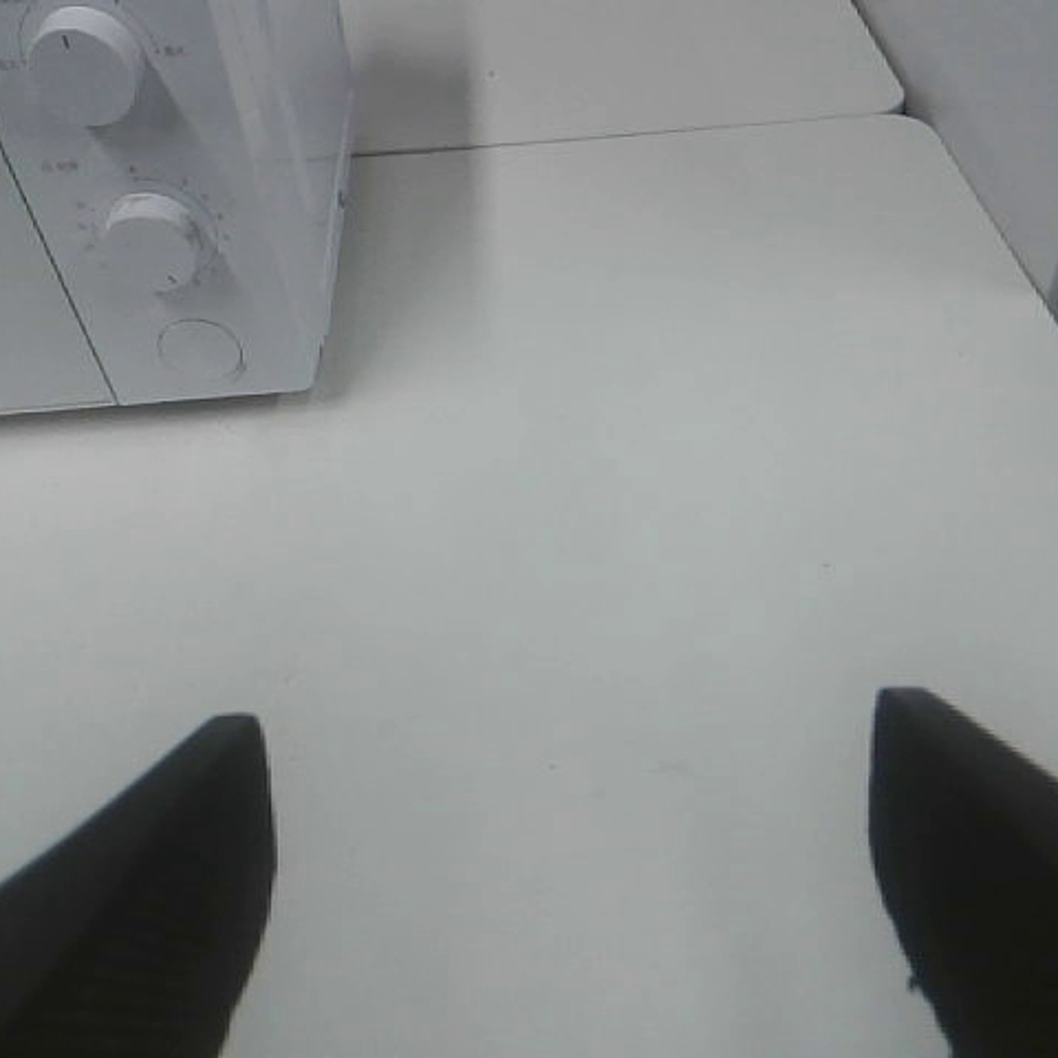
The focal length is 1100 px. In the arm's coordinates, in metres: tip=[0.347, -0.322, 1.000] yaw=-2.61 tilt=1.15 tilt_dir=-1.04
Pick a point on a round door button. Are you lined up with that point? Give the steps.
Round door button: pixel (84, 56)
Spot straight below the gripper: below the image
Error right in the image ≈ -0.154 m
Error up in the image ≈ 0.311 m
Image right, in the arm's axes = (cos(yaw), sin(yaw)) = (cos(-2.61), sin(-2.61)) = (-0.862, -0.507)
Image up, in the arm's axes = (-sin(yaw), cos(yaw)) = (0.507, -0.862)
Move = error right × image right + error up × image up = -0.154 × (-0.862, -0.507) + 0.311 × (0.507, -0.862) = (0.290, -0.190) m
Goal = tip + move = (0.347, -0.322) + (0.290, -0.190) = (0.637, -0.512) m
Length of the move = √(0.290² + (-0.190)²) = 0.347 m
Lined up (within 0.02 m)? 0.347 ≥ 0.02, so no
